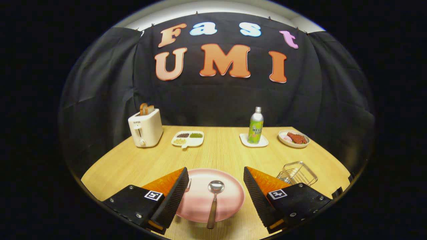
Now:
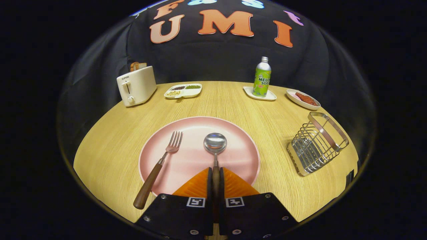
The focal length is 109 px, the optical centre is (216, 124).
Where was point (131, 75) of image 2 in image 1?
[142, 121]
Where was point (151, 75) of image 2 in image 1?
[158, 118]
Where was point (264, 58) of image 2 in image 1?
[257, 109]
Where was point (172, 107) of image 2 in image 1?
[180, 155]
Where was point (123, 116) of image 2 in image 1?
[136, 155]
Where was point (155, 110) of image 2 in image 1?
[165, 155]
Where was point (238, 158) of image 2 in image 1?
[231, 197]
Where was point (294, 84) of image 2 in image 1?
[288, 120]
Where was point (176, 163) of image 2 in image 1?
[189, 198]
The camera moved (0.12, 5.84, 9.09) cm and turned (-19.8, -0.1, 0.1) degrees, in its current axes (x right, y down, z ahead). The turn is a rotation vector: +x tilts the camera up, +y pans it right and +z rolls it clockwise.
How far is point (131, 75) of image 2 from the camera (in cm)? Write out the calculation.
Match in image 1: (142, 121)
Lens distortion: too large to triangulate
Depth ≈ 26.5 cm
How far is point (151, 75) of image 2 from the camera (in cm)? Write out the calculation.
Match in image 1: (158, 118)
Lens distortion: too large to triangulate
Depth ≈ 40.4 cm
